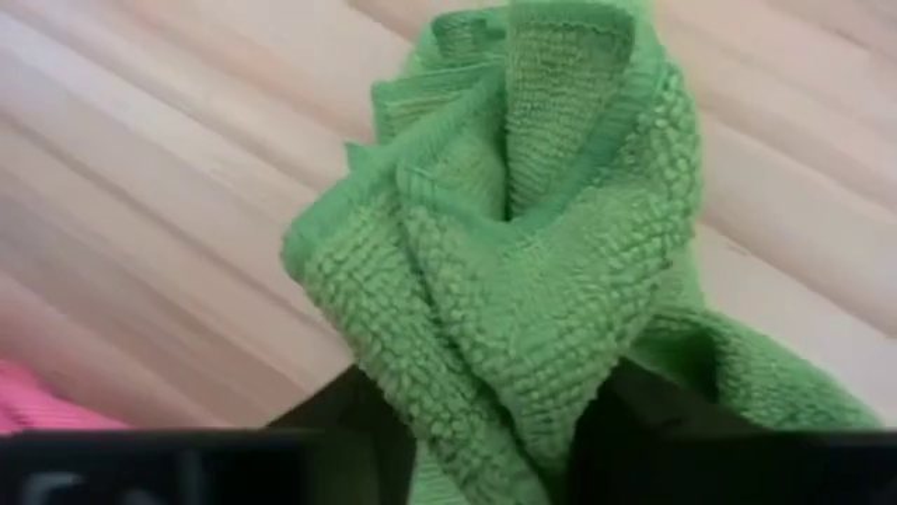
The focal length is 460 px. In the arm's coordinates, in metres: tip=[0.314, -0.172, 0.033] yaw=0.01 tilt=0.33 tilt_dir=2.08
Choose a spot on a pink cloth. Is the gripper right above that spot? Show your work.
Pink cloth: pixel (32, 408)
Where the gripper would land: (487, 331)
Gap right in the picture ≈ -0.152 m
Gap up in the picture ≈ -0.036 m
Picture right, in the arm's axes = (cos(yaw), sin(yaw)) = (cos(0.01), sin(0.01)) = (1.000, 0.010)
Picture up, in the arm's axes = (-sin(yaw), cos(yaw)) = (-0.010, 1.000)
Move = gap right * picture right + gap up * picture up = -0.152 * (1.000, 0.010) + (-0.036) * (-0.010, 1.000) = (-0.152, -0.038) m
New position = tip + move = (0.314, -0.172) + (-0.152, -0.038) = (0.162, -0.210) m
Length of the move = sqrt((-0.152)^2 + (-0.038)^2) = 0.157 m
Lined up (within 0.02 m)? 0.157 >= 0.02, so no
